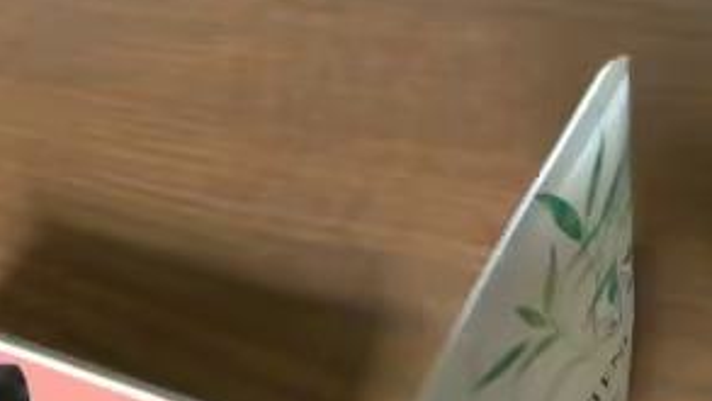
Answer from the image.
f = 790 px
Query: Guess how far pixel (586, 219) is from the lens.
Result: 11.4 centimetres
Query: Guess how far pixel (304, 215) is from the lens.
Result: 33.9 centimetres
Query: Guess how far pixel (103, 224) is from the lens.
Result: 36.4 centimetres
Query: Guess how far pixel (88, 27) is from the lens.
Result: 40.7 centimetres
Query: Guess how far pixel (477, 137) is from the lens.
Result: 33.1 centimetres
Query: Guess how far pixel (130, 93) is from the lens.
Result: 38.5 centimetres
